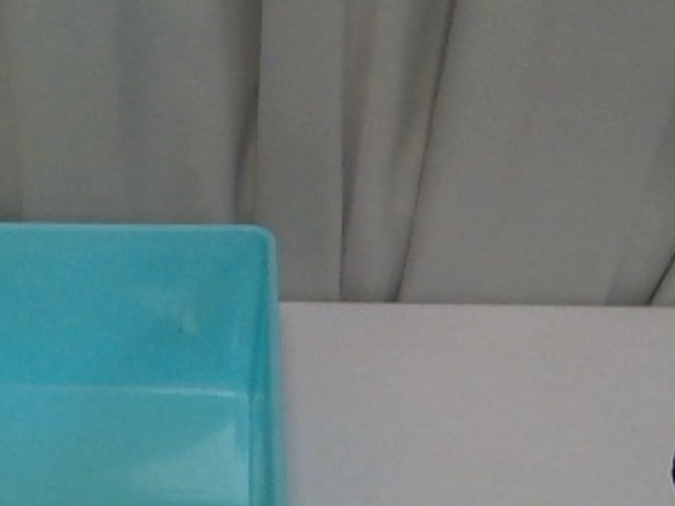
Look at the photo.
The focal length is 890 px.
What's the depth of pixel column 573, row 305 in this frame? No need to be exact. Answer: Roughly 586 millimeters.
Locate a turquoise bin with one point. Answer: column 49, row 431
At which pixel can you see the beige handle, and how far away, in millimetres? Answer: Beige handle not found.
